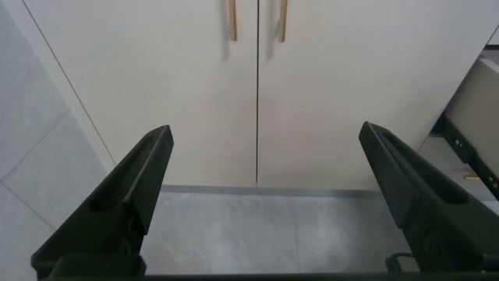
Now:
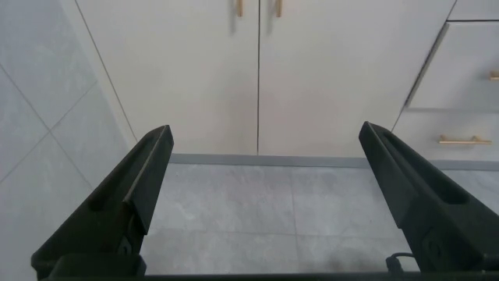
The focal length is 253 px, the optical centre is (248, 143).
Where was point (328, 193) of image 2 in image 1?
[336, 230]
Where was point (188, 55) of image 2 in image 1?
[173, 83]
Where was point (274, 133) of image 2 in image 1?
[275, 166]
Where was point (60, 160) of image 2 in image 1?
[16, 213]
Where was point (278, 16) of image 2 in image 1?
[281, 40]
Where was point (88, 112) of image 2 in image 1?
[57, 148]
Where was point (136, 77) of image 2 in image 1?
[114, 106]
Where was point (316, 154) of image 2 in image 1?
[323, 187]
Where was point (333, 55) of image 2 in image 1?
[346, 84]
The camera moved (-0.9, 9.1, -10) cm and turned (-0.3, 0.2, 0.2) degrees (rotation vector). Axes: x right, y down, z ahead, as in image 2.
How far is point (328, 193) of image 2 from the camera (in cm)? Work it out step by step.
Match in image 1: (336, 230)
Lens distortion: small
Without the rotation = (336, 230) rotated by (0.3, -0.2, -0.2) degrees = (335, 228)
Disparity in y = 228 - 193 = 35 px
Pixels from centre = 228 - 143 = 85 px
Depth = (focal length * move down - pixels from centre * move ahead) / disparity = (253 * 9.1 - 85 * (-10)) / 35 = (2302.3 - (-850)) / 35 = 3152.3 / 35 = 90.1 cm
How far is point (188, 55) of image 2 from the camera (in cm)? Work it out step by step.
Match in image 1: (173, 83)
Lens distortion: small
Without the rotation = (173, 83) rotated by (0.3, -0.2, -0.2) degrees = (172, 82)
Disparity in y = 82 - 55 = 27 px
Pixels from centre = 82 - 143 = -61 px
Depth = (focal length * move down - pixels from centre * move ahead) / disparity = (253 * 9.1 - (-61) * (-10)) / 27 = (2302.3 - 610) / 27 = 1692.3 / 27 = 62.7 cm
